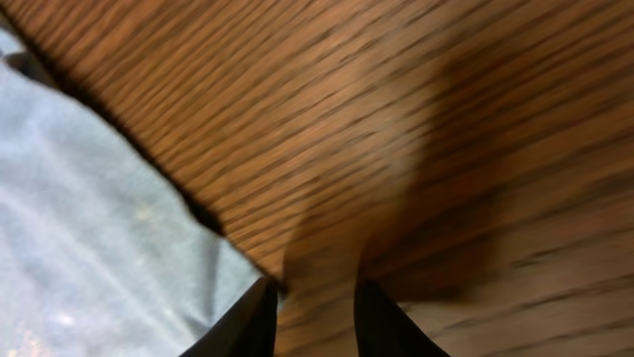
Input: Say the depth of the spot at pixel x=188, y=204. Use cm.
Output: around 11.3 centimetres
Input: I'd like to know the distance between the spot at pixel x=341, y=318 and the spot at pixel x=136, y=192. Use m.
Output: around 0.086 metres
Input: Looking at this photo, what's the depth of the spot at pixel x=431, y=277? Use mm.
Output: around 90 millimetres
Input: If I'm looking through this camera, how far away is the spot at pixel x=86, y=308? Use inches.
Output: around 5.9 inches
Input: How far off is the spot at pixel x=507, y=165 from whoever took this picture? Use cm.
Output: around 7.7 centimetres
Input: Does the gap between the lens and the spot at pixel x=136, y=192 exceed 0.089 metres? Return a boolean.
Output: true
